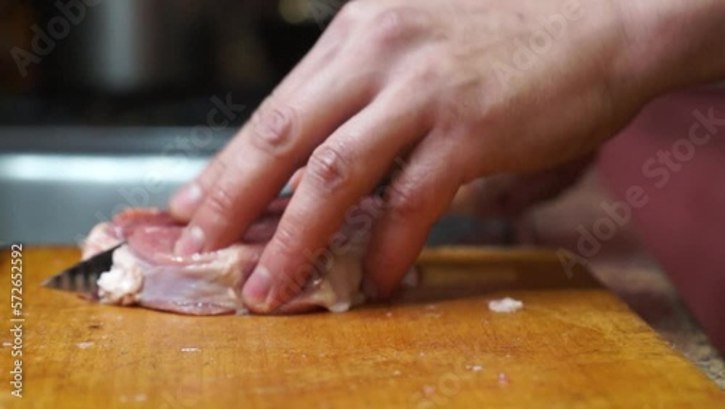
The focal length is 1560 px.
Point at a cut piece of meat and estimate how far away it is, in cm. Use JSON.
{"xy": [210, 270], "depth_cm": 69.4}
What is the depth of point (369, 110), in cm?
66.9
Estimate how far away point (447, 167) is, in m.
0.681
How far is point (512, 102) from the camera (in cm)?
67.9
